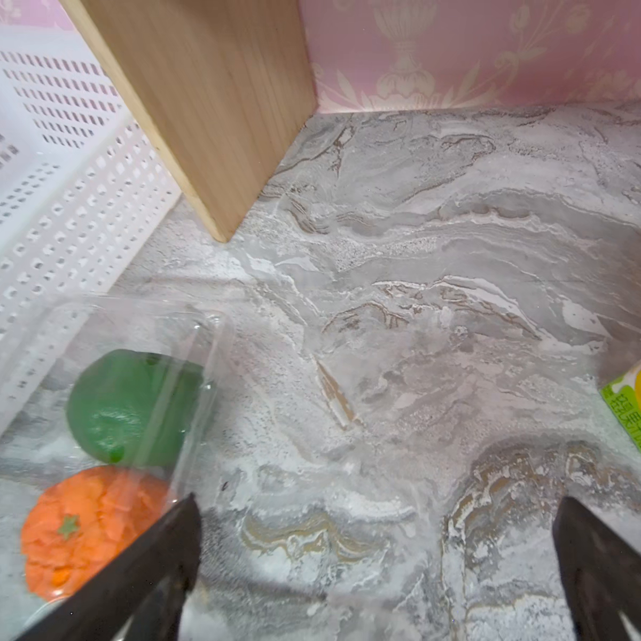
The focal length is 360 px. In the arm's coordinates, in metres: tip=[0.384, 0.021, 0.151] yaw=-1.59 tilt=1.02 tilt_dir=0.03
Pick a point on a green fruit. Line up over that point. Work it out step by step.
Green fruit: pixel (117, 390)
Spot straight below the gripper: (390, 538)
Error right in the picture ≈ -0.148 m
Error up in the picture ≈ 0.063 m
Picture right, in the arm's axes = (cos(yaw), sin(yaw)) = (cos(-1.59), sin(-1.59)) = (-0.019, -1.000)
Picture up, in the arm's axes = (-sin(yaw), cos(yaw)) = (1.000, -0.019)
Move = error right × picture right + error up × picture up = -0.148 × (-0.019, -1.000) + 0.063 × (1.000, -0.019) = (0.066, 0.147) m
Goal = tip + move = (0.384, 0.021) + (0.066, 0.147) = (0.450, 0.168) m
Distance to move = √(0.066² + 0.147²) = 0.161 m
Lined up before moving (within 0.02 m)? 0.161 ≥ 0.02, so no
